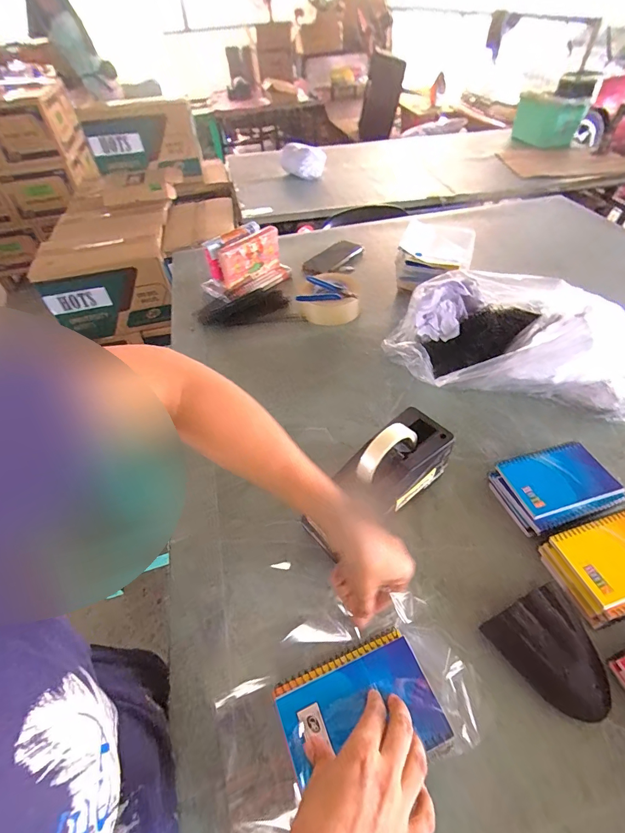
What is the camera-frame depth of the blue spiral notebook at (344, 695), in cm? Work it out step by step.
Opposite edges: (283, 731), (429, 684)
True span parallel to the image plane ≈ 13.3 cm
Apparent span = √((429 − 283)² + (731 − 684)²) = 153 px
Focal length ≈ 380 px
Distance from the camera = focal length × true span / apparent span = 380 × 13.3 / 153 = 33.0 cm
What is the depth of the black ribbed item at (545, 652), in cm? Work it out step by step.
Opposite edges: (507, 606), (608, 715)
True span parallel to the image plane ≈ 14.7 cm
Apparent span = √((608 − 507)² + (715 − 606)²) = 149 px
Distance from the camera = focal length × true span / apparent span = 380 × 14.7 / 149 = 37.5 cm
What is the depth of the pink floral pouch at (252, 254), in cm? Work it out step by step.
Opposite edges: (220, 270), (278, 243)
True span parallel to the image plane ≈ 14.7 cm
Apparent span = √((278 − 220)² + (270 − 243)²) = 64 px
Distance from the camera = focal length × true span / apparent span = 380 × 14.7 / 64 = 87.3 cm
